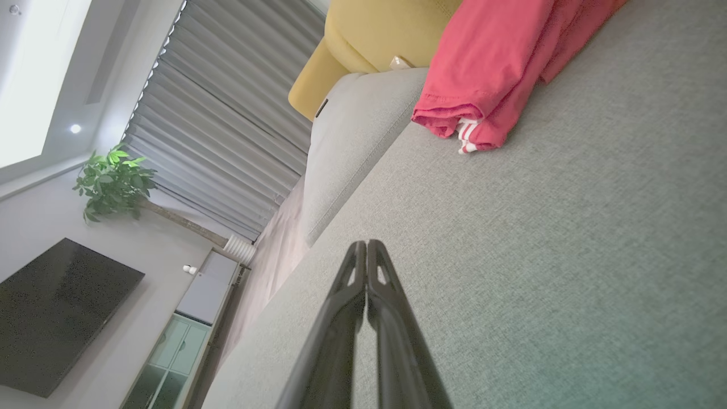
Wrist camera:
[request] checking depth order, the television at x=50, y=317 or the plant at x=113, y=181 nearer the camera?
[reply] The television.
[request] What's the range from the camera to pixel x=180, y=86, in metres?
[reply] ~3.29m.
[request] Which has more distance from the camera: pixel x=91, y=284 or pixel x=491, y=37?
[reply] Pixel x=91, y=284.
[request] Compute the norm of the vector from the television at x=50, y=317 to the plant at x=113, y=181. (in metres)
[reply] ~1.51m.
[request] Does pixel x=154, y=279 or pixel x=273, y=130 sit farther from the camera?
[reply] Pixel x=273, y=130.
